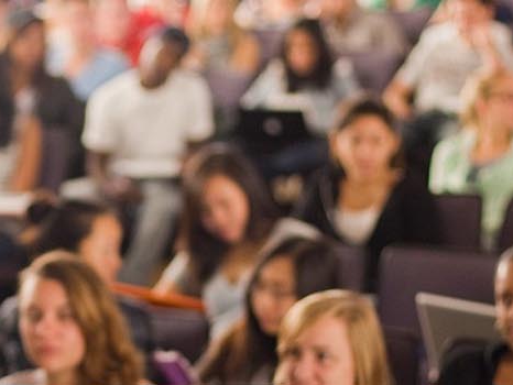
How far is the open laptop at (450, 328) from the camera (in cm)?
416.8
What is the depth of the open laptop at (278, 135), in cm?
708.2
